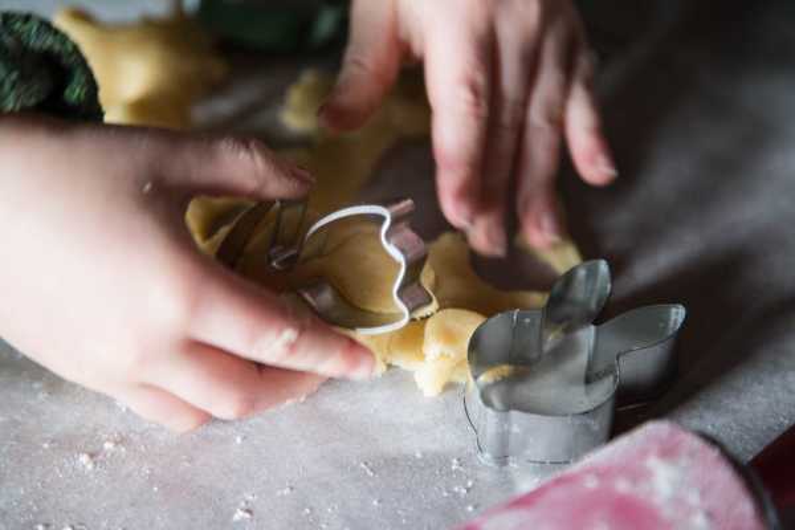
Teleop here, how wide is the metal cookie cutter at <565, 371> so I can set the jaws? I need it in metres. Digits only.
0.037
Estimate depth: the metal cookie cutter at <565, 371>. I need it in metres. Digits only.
0.355
